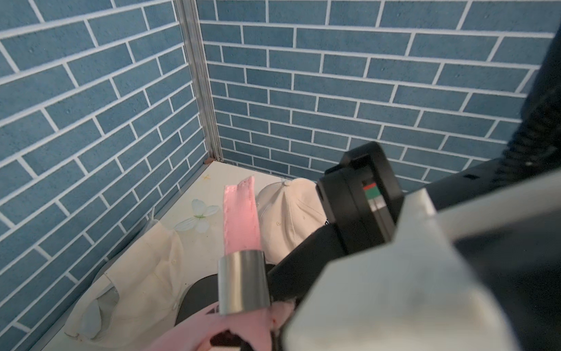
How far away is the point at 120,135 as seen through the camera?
45.1 centimetres

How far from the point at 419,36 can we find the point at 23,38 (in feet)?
2.011

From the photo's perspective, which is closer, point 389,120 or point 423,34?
point 423,34

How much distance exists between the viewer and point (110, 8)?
39.7 centimetres

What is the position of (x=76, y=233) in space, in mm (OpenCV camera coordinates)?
(-386, 102, 397)

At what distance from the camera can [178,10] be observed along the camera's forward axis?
53.4 cm

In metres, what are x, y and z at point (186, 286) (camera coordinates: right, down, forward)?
(-0.185, 0.204, 0.422)

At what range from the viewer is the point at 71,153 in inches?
14.66

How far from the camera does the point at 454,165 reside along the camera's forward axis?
55.8 cm

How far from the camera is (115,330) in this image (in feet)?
0.956

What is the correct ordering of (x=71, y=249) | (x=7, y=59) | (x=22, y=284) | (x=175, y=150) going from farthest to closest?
(x=175, y=150) > (x=71, y=249) > (x=22, y=284) > (x=7, y=59)

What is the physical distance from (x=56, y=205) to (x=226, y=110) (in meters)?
0.448

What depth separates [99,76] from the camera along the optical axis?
0.397 m

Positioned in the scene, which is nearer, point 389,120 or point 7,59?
point 7,59

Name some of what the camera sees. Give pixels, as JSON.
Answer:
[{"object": "metal buckle", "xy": [243, 283]}, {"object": "strap", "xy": [241, 218]}]

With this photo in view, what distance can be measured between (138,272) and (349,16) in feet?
1.833

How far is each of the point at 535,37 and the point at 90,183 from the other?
0.787 m

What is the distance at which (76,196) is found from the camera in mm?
391
